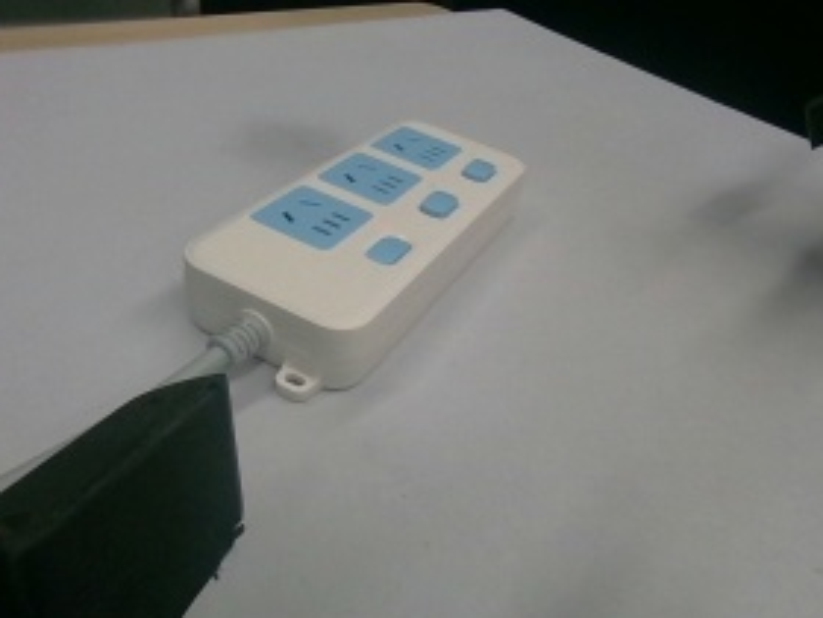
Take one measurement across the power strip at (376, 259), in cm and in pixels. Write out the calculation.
Physical size ≈ 7.4 cm
Opposite edges: (293, 183), (428, 306)
Apparent size = √((428 - 293)² + (306 - 183)²) = 183 px
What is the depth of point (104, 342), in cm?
21.2
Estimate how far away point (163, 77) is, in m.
0.370
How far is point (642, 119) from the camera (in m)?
0.486
